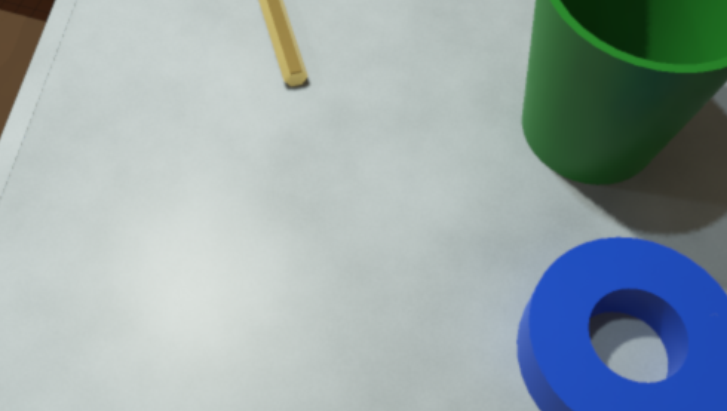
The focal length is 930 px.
Give the depth of pixel (496, 0) relative to the camera. Give it in centimeters.
=> 38.9 cm
Length of the straight line joining the cup located at (644, 8) and pixel (288, 34) in centimeters?
=> 13.4 cm
I want to know how far the cup located at (644, 8) is from the camera. Give it in centimeters.
=> 33.8 cm
How far away does pixel (288, 34) sit from the point where this was shot in centimeters?
=> 36.2 cm
what depth is pixel (383, 376) at
Give it in centimeters.
=> 30.3 cm
Range to pixel (404, 309) in centimeters?
=> 31.6 cm
Estimate the distance from the camera to pixel (659, 352). Give it in centimeters.
=> 31.4 cm
